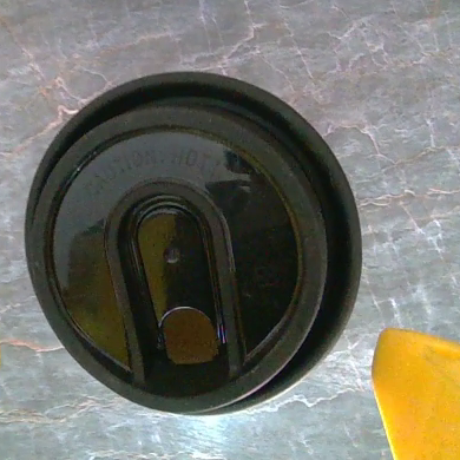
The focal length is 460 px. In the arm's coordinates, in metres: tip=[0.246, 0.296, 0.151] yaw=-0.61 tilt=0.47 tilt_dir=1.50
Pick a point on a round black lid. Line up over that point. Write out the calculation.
Round black lid: pixel (195, 235)
Where the gripper would land: (202, 325)
Offset right in the picture: about -0.002 m
Offset up in the picture: about 0.022 m
Picture right, in the arm's axes = (cos(yaw), sin(yaw)) = (cos(-0.61), sin(-0.61)) = (0.820, -0.573)
Picture up, in the arm's axes = (-sin(yaw), cos(yaw)) = (0.573, 0.820)
Move = offset right * picture right + offset up * picture up = -0.002 * (0.820, -0.573) + 0.022 * (0.573, 0.820) = (0.011, 0.019) m
Target = tip + move = (0.246, 0.296) + (0.011, 0.019) = (0.257, 0.315) m
Length of the move = sqrt(0.011^2 + 0.019^2) = 0.022 m
Lined up already (within 0.02 m)? 0.022 >= 0.02, so no
